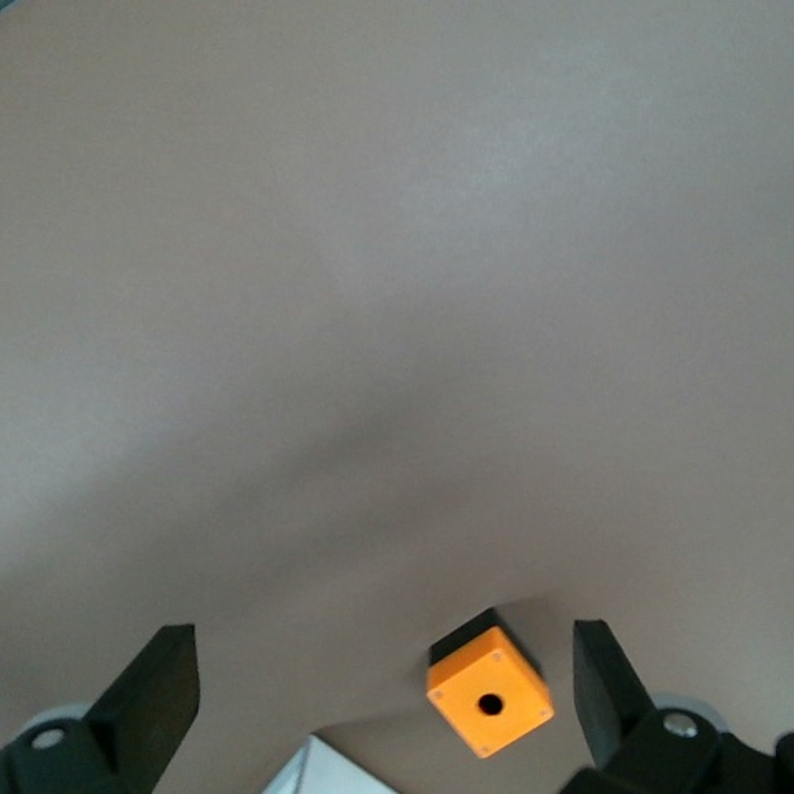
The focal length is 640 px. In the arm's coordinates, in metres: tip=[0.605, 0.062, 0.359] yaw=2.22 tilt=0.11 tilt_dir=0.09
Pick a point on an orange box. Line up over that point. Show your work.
Orange box: pixel (487, 687)
Where the gripper would land: (435, 380)
Error right in the image: about 0.041 m
Error up in the image: about -0.236 m
Image right, in the arm's axes = (cos(yaw), sin(yaw)) = (cos(2.22), sin(2.22)) = (-0.605, 0.797)
Image up, in the arm's axes = (-sin(yaw), cos(yaw)) = (-0.797, -0.605)
Move = error right * image right + error up * image up = 0.041 * (-0.605, 0.797) + (-0.236) * (-0.797, -0.605) = (0.163, 0.175) m
Goal = tip + move = (0.605, 0.062) + (0.163, 0.175) = (0.768, 0.237) m
Length of the move = sqrt(0.163^2 + 0.175^2) = 0.239 m
Lined up before moving (within 0.02 m)? 0.239 >= 0.02, so no
